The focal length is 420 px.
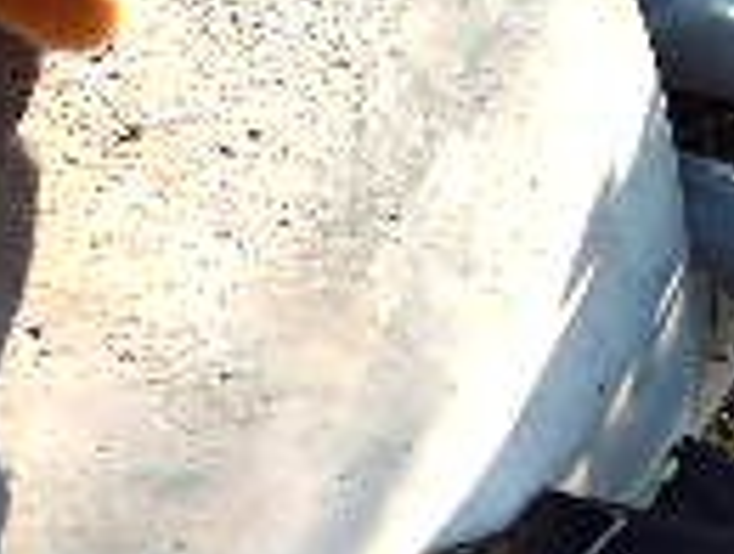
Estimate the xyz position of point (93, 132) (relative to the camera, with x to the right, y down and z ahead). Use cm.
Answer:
(-7.2, -4.2, 10.2)

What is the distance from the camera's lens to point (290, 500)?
0.18 metres

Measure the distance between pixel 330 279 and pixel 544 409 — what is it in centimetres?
20.7

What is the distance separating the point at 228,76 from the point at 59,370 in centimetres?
10.1

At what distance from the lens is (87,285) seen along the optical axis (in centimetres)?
11.1

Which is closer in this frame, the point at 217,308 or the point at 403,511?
the point at 217,308

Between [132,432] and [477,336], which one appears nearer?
[132,432]

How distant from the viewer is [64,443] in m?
0.12

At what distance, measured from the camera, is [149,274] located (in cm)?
12.0

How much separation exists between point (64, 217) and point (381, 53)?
11.0cm

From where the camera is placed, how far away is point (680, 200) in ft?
1.02

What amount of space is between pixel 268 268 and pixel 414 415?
0.362 ft

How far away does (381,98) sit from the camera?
5.76 inches

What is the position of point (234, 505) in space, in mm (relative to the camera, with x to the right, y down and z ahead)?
(-58, 96, 161)

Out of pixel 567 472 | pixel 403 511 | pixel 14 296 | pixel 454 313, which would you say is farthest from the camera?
pixel 567 472

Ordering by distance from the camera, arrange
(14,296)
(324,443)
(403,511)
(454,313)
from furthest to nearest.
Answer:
(403,511) → (454,313) → (324,443) → (14,296)

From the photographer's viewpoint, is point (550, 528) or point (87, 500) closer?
point (87, 500)

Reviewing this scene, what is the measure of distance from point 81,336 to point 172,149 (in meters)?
0.06

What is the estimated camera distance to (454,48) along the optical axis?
15.6 cm

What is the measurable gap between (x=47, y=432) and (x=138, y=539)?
6.5cm

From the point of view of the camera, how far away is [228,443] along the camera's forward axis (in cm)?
15.1

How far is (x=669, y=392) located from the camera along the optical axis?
18.81 inches

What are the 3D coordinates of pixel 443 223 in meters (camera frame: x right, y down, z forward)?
(0.031, -0.023, 0.177)
